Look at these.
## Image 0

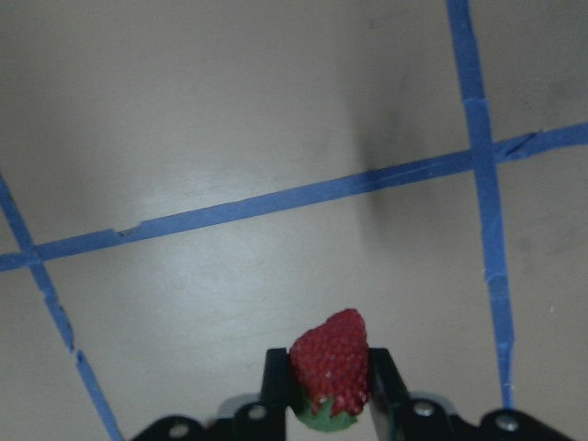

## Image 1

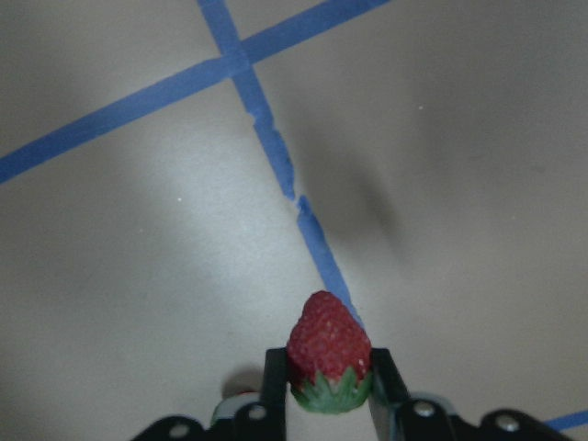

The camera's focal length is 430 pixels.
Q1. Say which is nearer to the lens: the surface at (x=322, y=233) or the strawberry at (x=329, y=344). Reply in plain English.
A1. The strawberry at (x=329, y=344) is closer to the camera.

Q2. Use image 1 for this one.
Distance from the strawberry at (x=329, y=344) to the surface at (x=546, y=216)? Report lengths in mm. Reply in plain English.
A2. About 123 mm.

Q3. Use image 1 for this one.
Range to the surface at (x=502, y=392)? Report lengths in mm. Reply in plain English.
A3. 226 mm from the camera.

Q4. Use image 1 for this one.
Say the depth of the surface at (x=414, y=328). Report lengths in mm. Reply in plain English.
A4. That's 214 mm.

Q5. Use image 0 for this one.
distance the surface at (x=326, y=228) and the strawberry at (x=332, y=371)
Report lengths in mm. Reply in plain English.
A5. Somewhere around 94 mm.

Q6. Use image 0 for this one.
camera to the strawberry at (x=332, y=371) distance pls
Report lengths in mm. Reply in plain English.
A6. It's 133 mm away.

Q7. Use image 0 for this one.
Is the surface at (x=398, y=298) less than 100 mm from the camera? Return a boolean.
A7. false

